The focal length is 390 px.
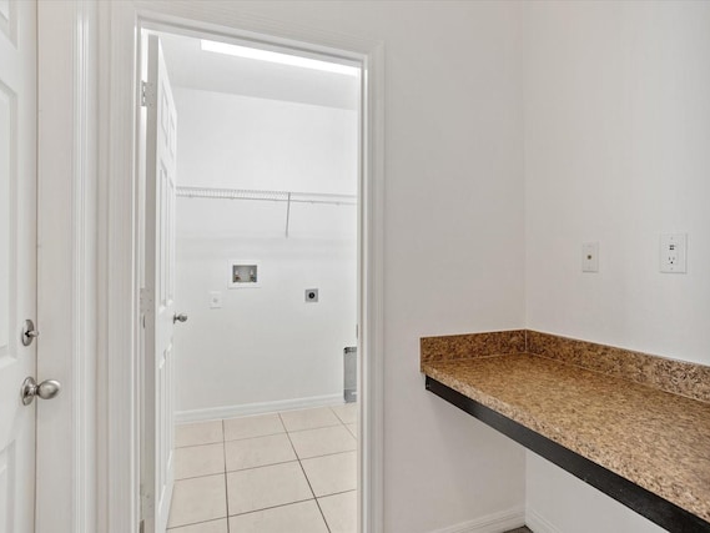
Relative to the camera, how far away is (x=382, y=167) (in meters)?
1.52

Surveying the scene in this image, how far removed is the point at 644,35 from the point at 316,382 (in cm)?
298

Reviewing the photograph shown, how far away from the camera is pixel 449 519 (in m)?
1.64

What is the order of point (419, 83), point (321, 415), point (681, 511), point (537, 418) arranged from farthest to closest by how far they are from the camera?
point (321, 415) → point (419, 83) → point (537, 418) → point (681, 511)

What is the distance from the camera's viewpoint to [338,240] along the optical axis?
341 cm

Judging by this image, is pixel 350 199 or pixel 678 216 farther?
pixel 350 199

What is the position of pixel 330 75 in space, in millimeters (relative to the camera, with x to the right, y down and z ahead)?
(-172, -1329, 2750)

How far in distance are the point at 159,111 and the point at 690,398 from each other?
1.96 m

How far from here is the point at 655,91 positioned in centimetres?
124

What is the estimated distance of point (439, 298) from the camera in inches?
64.1

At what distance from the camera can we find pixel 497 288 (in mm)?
1731

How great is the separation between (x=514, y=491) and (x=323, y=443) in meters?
1.30

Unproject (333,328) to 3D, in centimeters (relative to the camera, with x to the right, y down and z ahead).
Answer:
(-18, 54, 339)

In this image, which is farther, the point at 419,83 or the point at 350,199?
the point at 350,199

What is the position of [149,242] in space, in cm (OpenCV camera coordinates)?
(-71, -8, 138)

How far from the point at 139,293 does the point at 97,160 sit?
0.43 meters

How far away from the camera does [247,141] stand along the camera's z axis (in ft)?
10.4

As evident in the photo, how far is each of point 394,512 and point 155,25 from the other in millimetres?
1955

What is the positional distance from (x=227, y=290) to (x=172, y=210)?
115 cm

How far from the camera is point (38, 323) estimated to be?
105 cm

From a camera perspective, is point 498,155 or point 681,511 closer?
point 681,511

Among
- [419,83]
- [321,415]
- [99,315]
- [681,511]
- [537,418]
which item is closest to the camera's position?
[681,511]

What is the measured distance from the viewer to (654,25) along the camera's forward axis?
4.08 ft
